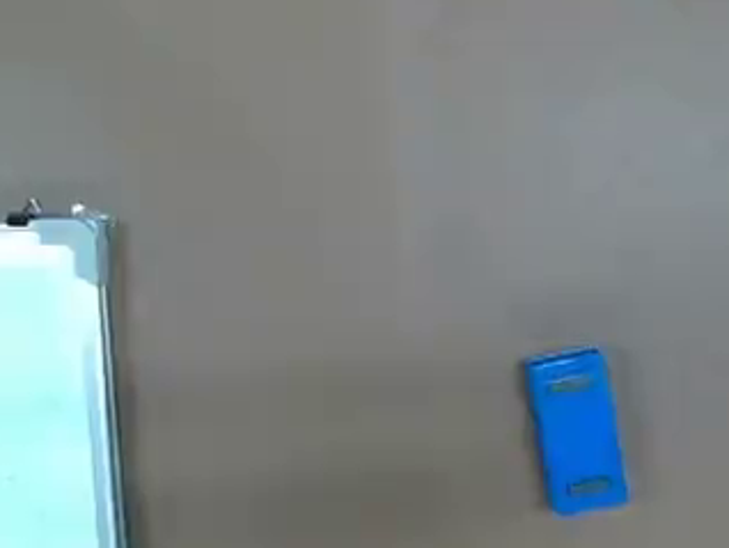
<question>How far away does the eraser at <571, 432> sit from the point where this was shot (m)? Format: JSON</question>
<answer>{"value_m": 0.583}</answer>
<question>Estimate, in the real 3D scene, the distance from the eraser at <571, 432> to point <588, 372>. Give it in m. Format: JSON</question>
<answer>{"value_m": 0.042}</answer>
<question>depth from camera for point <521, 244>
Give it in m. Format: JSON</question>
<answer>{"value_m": 0.617}</answer>
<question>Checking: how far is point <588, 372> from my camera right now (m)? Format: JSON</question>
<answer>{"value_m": 0.580}</answer>
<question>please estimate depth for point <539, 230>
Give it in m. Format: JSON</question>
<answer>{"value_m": 0.614}</answer>
